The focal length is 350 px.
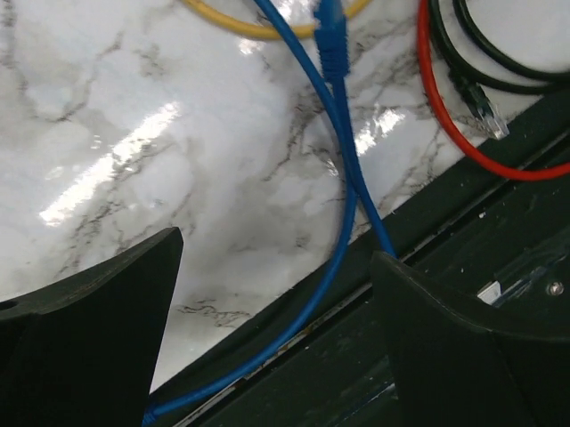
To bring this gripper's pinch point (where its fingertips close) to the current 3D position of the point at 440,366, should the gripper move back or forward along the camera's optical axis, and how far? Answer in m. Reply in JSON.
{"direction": "back", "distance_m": 0.066}

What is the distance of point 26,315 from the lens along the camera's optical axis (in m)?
0.070

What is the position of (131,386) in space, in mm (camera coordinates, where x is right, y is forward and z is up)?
(-49, 108, -53)

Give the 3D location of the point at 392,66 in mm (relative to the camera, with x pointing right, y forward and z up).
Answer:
(56, 185, 81)

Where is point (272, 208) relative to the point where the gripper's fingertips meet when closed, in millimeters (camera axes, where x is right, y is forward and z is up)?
(-2, 46, 24)

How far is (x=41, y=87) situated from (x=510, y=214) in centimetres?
27.1

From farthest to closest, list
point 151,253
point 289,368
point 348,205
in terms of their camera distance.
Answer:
point 289,368, point 348,205, point 151,253

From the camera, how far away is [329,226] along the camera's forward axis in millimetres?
202

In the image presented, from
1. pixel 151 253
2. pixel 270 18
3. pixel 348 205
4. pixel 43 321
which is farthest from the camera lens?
pixel 348 205

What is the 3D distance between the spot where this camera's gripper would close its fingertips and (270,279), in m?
0.059

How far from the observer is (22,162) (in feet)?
0.566

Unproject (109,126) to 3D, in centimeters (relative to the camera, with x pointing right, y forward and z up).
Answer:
(-8.9, 17.4, 4.6)

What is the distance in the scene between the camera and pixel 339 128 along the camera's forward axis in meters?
0.182

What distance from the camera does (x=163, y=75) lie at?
17.2 centimetres

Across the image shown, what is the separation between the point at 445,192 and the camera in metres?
0.211

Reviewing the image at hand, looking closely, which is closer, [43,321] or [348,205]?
[43,321]

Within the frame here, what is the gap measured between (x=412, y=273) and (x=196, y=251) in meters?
0.122

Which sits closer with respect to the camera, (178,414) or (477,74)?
(477,74)

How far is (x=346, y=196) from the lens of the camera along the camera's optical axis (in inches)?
7.62

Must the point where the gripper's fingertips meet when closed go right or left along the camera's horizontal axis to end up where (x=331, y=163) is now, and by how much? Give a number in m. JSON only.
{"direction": "right", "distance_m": 0.031}

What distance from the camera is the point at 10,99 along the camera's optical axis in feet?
0.542

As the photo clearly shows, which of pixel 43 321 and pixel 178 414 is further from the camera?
pixel 178 414

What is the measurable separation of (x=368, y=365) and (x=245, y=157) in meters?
0.155

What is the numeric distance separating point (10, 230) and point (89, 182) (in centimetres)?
4.9

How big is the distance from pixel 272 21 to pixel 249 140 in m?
0.058

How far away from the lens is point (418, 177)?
202mm

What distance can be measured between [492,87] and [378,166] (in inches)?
2.79
